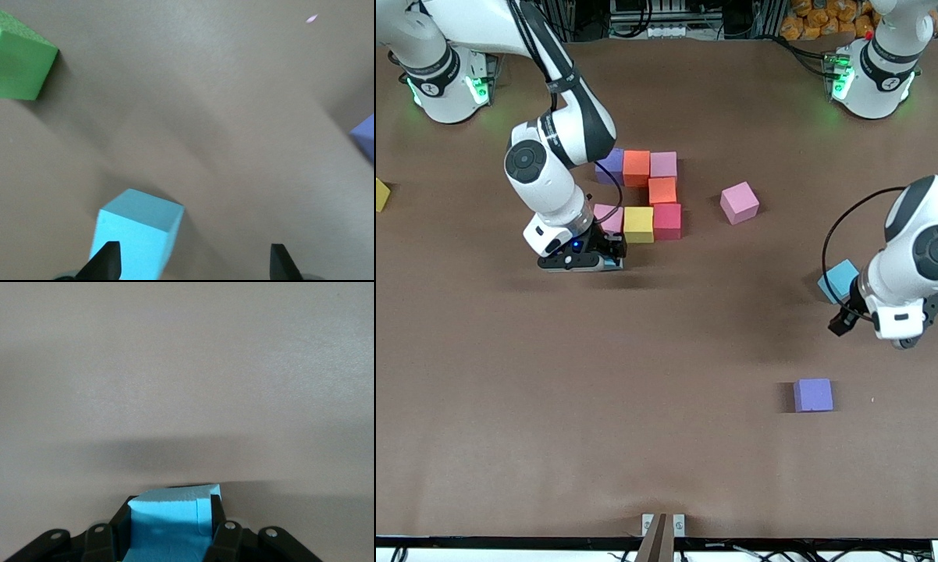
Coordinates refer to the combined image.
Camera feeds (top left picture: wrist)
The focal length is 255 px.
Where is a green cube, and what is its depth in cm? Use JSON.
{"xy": [23, 63], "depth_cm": 22.5}
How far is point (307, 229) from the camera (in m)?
0.257
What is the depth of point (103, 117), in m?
0.259
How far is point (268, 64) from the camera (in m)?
0.233
